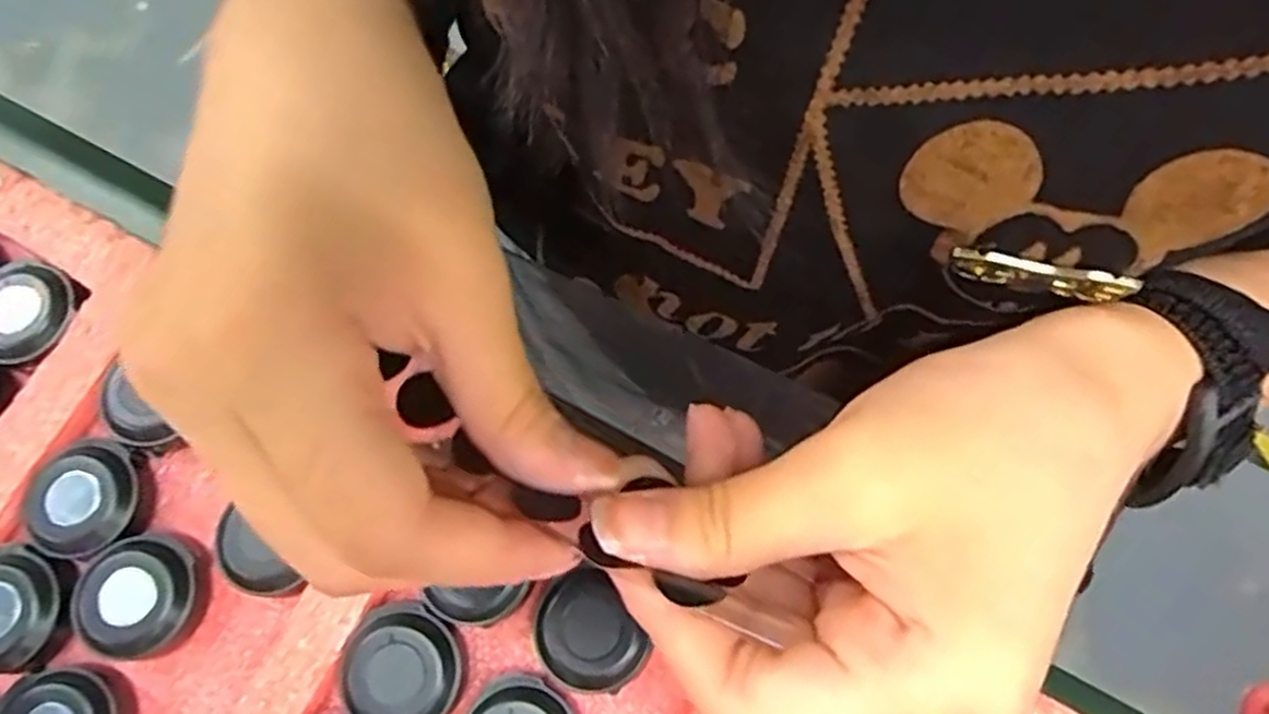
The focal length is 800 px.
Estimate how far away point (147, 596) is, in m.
0.196
